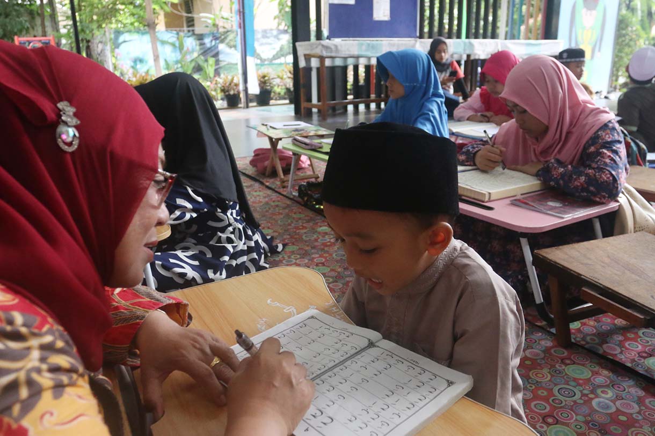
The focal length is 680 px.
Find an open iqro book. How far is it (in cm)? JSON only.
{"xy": [496, 184], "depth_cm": 174.2}
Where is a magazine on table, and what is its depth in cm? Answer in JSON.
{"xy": [554, 204], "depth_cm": 165.8}
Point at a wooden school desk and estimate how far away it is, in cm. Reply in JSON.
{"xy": [267, 312], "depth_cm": 103.0}
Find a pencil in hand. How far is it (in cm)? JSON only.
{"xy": [495, 147], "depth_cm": 188.8}
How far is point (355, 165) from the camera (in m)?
0.925
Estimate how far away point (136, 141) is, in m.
0.824
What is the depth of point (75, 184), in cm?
76.9
